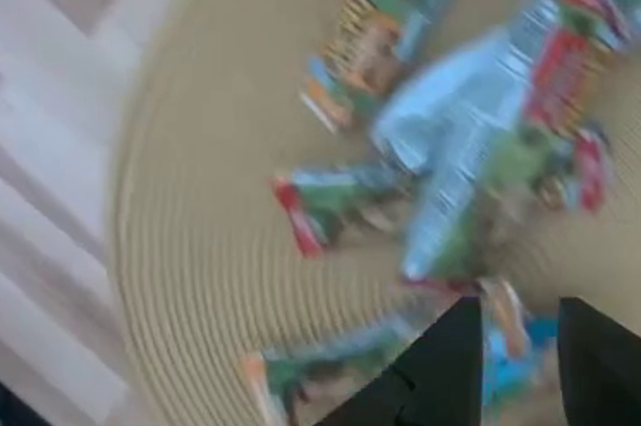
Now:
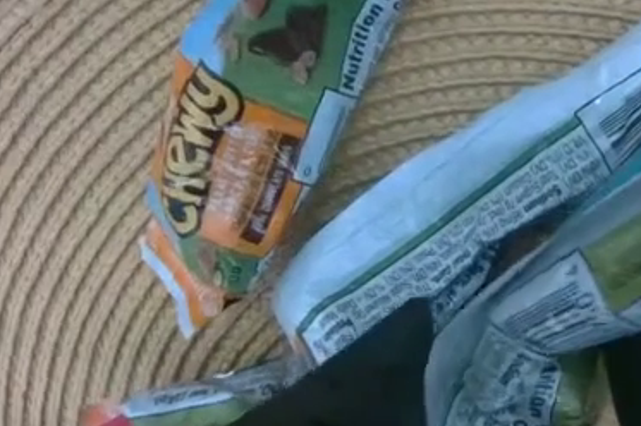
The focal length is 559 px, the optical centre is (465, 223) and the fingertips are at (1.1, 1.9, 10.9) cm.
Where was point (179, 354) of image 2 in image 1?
[327, 140]
